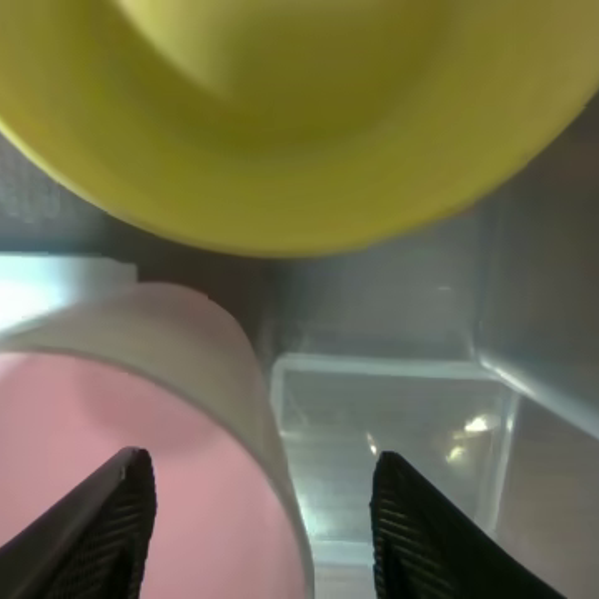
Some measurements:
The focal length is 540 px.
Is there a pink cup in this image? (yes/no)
yes

